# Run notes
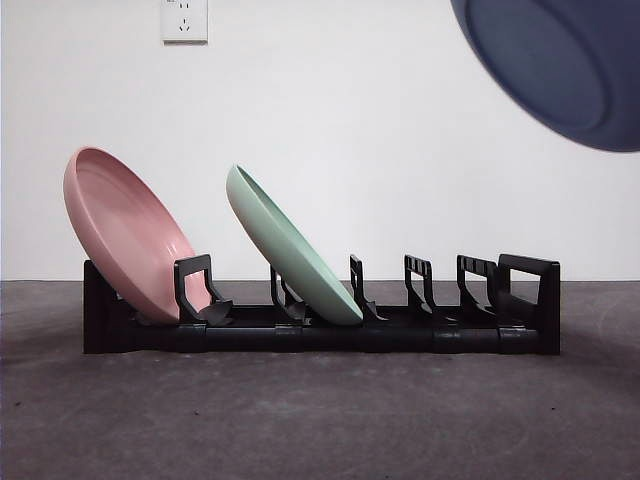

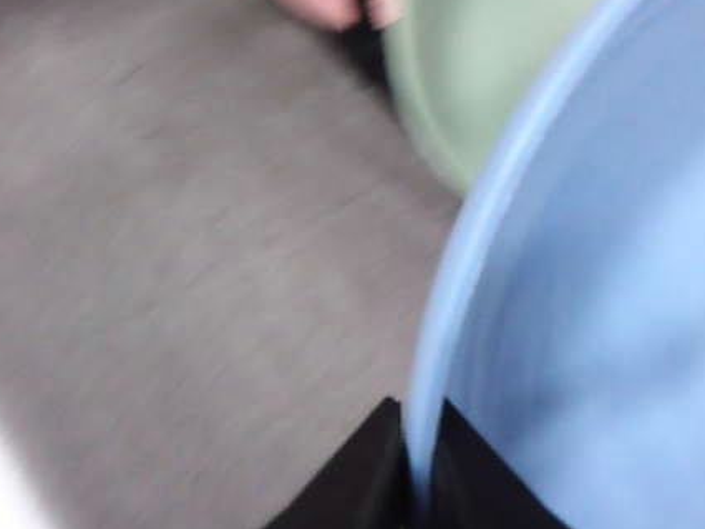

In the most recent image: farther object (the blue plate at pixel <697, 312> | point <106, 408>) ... point <106, 408>
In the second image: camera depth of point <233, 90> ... 45.0 cm
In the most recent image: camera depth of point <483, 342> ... 12.9 cm
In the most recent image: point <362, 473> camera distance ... 9.5 cm
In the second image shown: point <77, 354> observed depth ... 37.5 cm
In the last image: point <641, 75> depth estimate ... 12.1 cm
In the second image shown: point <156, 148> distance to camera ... 42.9 cm
